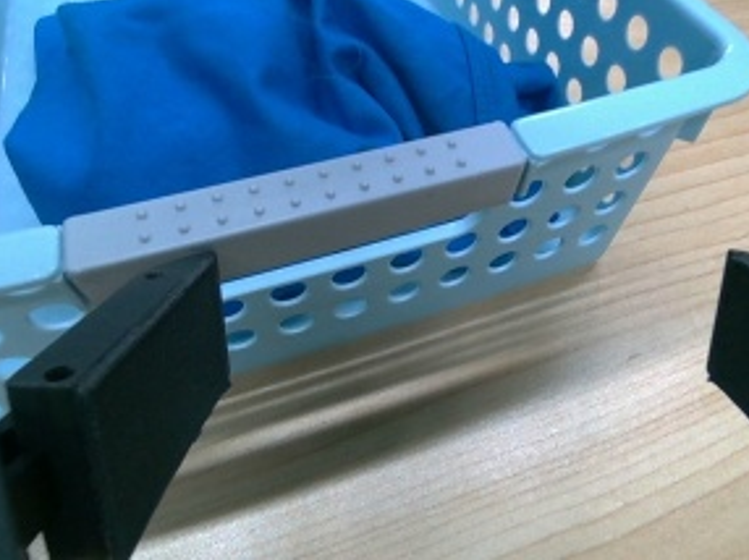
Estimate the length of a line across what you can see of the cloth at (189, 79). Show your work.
Actual size ≈ 12.1 cm
Edges: (18, 118), (447, 21)
Apparent size = √((447 − 18)² + (118 − 21)²) = 440 px
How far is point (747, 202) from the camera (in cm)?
21.3
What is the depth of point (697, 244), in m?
0.200
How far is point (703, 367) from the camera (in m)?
0.171
